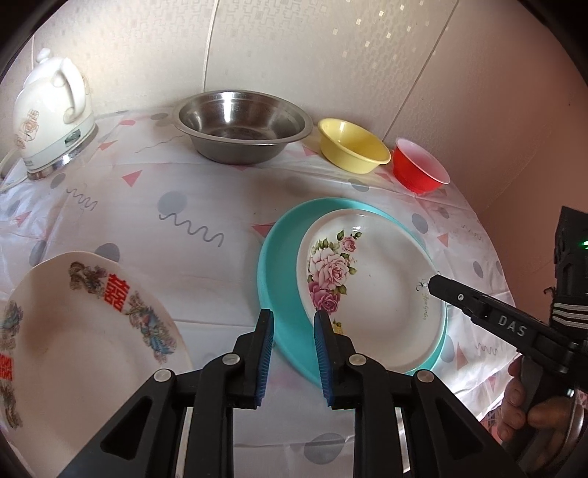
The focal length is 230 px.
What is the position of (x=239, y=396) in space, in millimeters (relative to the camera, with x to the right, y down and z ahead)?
(-18, 48, 66)

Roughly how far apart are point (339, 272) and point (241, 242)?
0.292 ft

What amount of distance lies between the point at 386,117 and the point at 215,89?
0.35 meters

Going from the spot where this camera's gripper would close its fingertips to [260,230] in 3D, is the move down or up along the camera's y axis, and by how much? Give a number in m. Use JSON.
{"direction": "up", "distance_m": 0.059}

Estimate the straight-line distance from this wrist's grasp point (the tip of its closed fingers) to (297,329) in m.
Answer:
0.03

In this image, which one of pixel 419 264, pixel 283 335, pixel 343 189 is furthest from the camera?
pixel 343 189

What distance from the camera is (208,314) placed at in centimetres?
15.3

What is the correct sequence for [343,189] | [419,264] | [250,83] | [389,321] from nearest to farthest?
[389,321] → [419,264] → [343,189] → [250,83]

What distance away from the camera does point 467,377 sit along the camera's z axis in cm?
17.4

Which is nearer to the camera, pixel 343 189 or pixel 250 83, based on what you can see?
pixel 343 189

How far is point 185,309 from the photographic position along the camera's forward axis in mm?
149

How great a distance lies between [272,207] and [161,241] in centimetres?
11.1

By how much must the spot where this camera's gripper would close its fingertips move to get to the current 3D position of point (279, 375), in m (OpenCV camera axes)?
(-0.009, 0.048, 0.012)

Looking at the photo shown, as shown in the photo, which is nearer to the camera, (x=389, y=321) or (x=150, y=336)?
(x=150, y=336)

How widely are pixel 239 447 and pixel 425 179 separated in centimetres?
38.9

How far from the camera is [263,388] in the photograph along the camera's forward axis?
0.249 ft

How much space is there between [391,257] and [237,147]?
0.19m

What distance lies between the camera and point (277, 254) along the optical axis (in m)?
0.18

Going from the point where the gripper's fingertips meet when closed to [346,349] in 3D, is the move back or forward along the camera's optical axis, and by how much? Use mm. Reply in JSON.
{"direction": "back", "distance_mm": 44}

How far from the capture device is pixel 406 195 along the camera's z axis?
1.030ft

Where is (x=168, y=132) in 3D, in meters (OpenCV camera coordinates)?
(-0.178, -0.178, 0.253)

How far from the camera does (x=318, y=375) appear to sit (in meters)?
0.14

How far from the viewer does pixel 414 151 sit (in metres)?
0.34

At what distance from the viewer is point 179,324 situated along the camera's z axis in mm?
143

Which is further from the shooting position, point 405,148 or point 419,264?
point 405,148

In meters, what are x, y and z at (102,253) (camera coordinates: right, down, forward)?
(-0.167, -0.003, 0.147)

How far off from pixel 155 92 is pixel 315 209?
0.36 m
